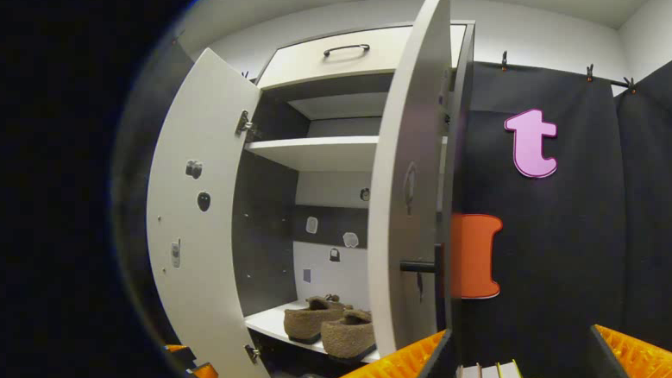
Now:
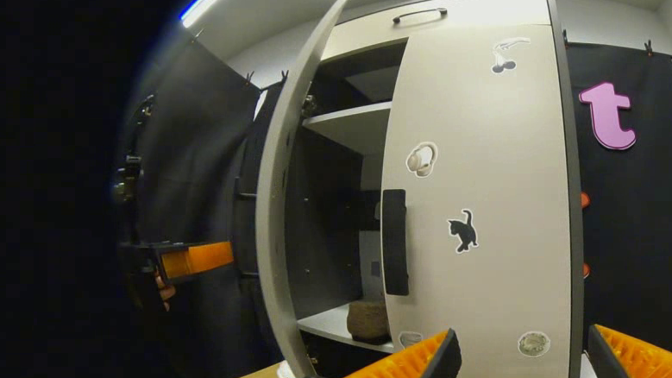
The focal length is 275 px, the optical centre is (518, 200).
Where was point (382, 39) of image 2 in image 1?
[313, 73]
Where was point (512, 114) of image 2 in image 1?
hidden
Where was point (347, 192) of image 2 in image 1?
[283, 206]
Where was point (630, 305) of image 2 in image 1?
[536, 326]
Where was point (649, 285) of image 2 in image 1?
[555, 308]
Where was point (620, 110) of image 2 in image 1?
[545, 137]
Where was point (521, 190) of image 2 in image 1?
hidden
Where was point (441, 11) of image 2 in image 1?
[364, 47]
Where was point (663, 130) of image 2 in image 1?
[586, 160]
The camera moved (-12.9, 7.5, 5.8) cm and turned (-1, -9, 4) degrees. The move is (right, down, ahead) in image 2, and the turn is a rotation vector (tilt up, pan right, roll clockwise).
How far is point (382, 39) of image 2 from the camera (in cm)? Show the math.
Match in image 1: (313, 73)
Lens distortion: too large to triangulate
Depth ≈ 41.2 cm
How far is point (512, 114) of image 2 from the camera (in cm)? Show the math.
Match in image 1: hidden, so can't triangulate
Depth ≈ 36.5 cm
